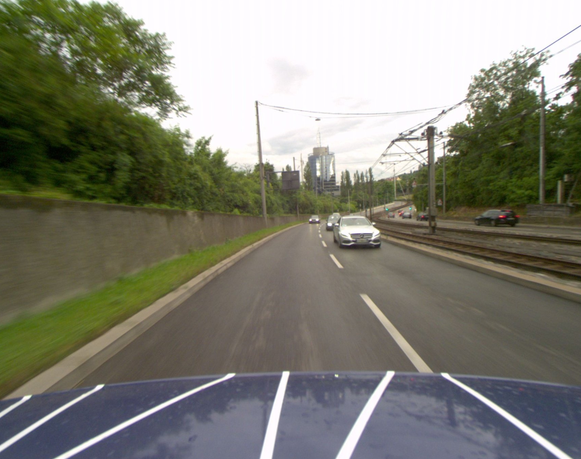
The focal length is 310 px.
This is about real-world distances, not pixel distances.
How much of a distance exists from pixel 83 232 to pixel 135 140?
13.7 ft

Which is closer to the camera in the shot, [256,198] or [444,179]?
[256,198]

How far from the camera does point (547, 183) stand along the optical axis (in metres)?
27.1

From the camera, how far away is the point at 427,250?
1208 centimetres

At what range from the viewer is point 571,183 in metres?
24.3

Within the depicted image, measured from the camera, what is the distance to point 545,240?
48.0 feet

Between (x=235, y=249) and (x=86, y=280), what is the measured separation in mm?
7452

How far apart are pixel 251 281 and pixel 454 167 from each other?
59.0 metres

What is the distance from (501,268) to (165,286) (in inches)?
369

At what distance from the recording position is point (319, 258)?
37.5 ft

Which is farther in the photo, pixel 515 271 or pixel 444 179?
pixel 444 179

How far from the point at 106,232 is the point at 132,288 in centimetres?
121

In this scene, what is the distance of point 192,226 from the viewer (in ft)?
35.5

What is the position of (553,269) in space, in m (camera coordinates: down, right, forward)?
(1.14, 7.72, 9.28)

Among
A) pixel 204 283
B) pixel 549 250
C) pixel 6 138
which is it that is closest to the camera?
pixel 6 138

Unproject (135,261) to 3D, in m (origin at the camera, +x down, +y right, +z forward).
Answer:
(0.71, -3.51, 6.98)

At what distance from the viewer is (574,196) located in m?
25.3

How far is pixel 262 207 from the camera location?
3276 centimetres

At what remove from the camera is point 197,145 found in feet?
70.5

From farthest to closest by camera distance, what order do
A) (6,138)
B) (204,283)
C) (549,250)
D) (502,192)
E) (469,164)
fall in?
1. (469,164)
2. (502,192)
3. (549,250)
4. (204,283)
5. (6,138)

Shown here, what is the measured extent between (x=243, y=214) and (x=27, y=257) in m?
18.6

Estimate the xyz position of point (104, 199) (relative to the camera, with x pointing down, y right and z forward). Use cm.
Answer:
(-81, -503, 823)

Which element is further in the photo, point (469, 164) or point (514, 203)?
point (469, 164)
